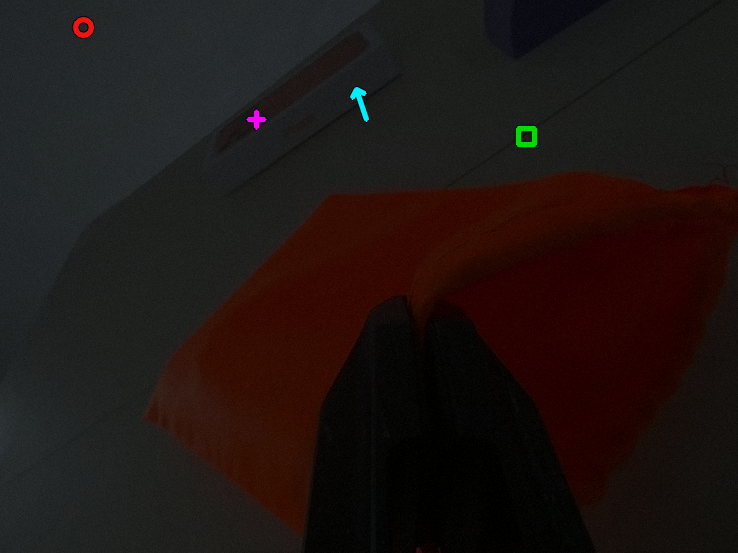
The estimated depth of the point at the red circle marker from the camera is 56.0 centimeters.
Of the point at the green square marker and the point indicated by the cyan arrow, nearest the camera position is the point at the green square marker.
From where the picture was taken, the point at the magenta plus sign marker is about 38.2 centimeters away.
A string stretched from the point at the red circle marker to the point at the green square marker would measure 60.7 centimeters.
